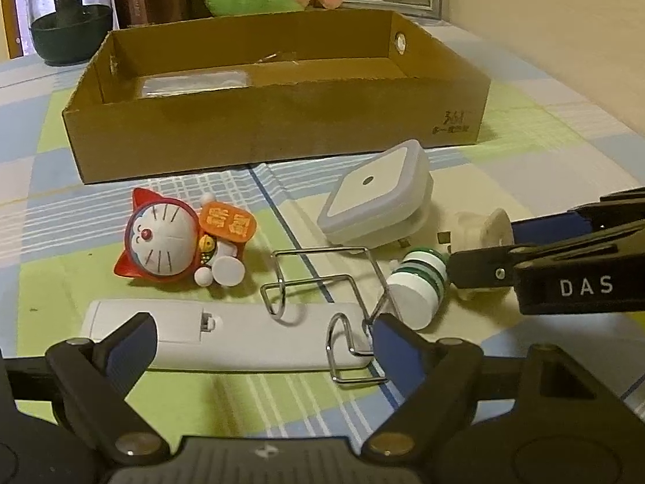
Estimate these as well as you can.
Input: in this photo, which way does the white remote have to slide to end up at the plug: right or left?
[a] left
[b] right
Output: [b]
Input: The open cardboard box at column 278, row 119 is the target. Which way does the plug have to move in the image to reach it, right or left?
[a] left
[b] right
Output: [a]
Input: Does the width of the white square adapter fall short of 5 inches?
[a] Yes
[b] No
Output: [a]
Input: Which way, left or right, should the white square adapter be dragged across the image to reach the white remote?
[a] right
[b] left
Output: [b]
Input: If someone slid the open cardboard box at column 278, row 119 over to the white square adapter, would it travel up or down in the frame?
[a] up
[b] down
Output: [b]
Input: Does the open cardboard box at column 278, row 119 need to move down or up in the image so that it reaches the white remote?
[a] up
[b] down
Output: [b]
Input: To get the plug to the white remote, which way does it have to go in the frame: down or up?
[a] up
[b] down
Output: [b]
